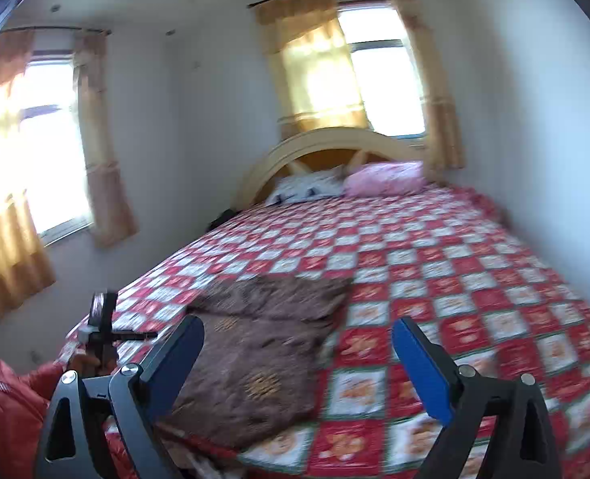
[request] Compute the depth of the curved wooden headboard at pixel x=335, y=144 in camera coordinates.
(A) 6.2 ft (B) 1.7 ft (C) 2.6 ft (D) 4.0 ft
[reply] (A) 6.2 ft
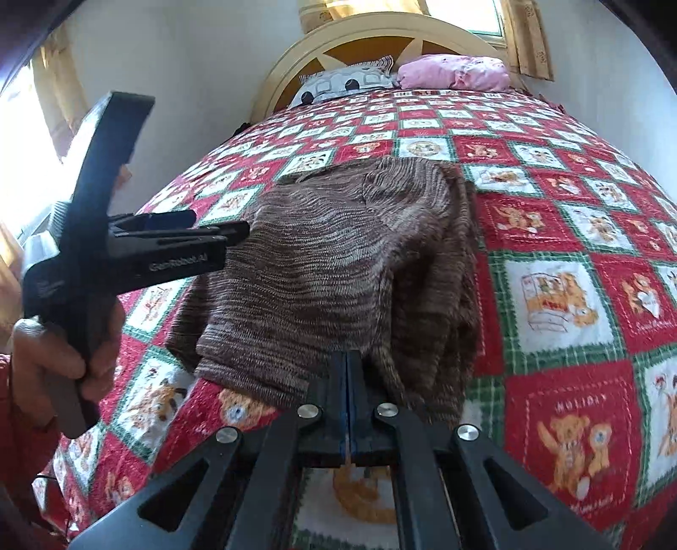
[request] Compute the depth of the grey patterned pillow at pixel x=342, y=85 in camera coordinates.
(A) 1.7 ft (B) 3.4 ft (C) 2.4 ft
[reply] (B) 3.4 ft
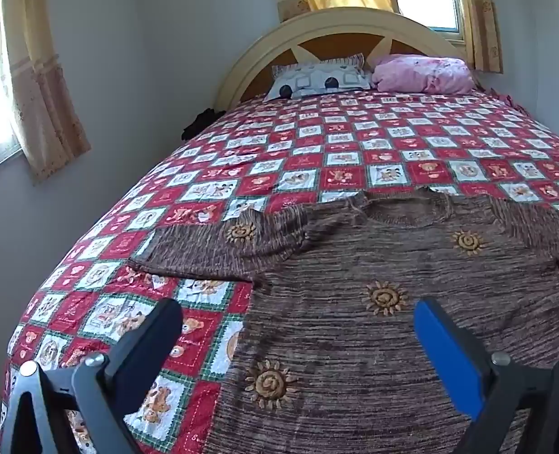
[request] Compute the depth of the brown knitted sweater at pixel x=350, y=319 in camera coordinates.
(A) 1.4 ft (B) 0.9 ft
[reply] (B) 0.9 ft
